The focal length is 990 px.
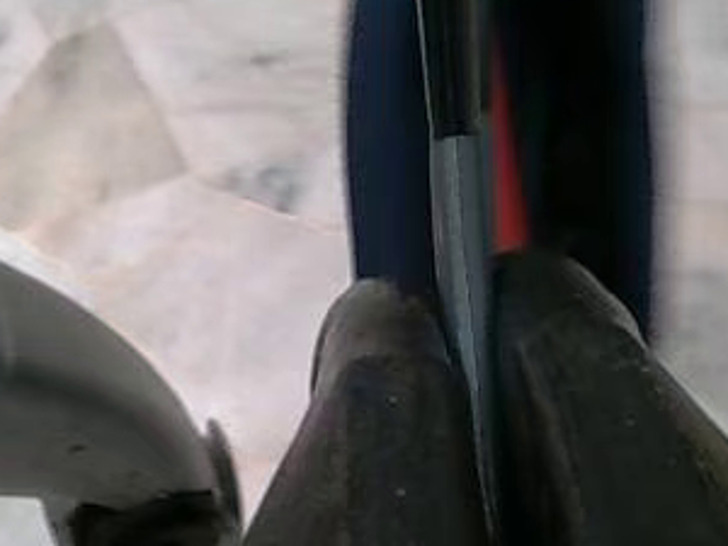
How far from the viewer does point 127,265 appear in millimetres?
1078

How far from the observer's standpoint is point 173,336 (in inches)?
39.38

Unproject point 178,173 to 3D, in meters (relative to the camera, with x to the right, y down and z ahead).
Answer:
(-0.217, -0.114, 1.157)

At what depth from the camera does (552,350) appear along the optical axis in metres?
0.073

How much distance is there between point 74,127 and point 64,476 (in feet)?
3.181

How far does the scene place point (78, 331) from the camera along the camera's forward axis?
359mm

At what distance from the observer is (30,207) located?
117.8cm

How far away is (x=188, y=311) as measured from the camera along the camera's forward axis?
1.016 metres

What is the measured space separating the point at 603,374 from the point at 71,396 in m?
0.300

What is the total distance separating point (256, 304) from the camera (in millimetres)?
1005

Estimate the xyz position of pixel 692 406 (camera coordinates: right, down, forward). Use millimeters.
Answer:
(23, 10, 69)

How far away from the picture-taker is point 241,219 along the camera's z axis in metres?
1.086

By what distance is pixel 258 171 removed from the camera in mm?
1129

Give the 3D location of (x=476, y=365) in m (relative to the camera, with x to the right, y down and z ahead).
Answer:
(0.009, 0.008, 0.079)
